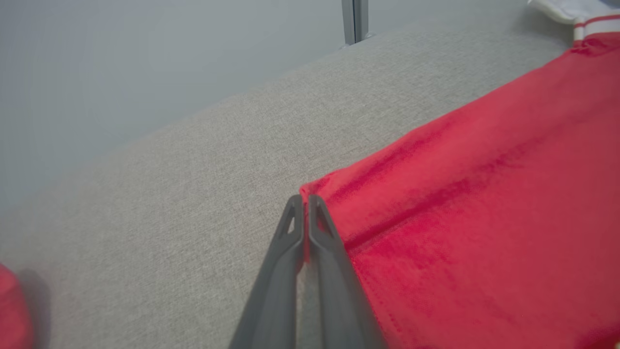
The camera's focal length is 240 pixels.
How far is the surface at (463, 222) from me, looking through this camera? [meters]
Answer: 0.113 m
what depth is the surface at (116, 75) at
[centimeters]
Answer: 42.7 cm
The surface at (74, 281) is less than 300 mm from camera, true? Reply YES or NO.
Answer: YES
